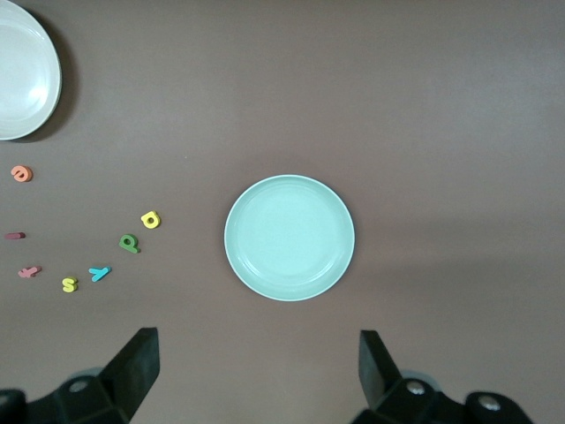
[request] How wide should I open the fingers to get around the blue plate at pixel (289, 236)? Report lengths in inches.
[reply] 7.8
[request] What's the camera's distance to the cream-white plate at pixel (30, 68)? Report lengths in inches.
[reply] 20.3
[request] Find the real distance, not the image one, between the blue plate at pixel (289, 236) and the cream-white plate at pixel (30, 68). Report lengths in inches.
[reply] 18.5
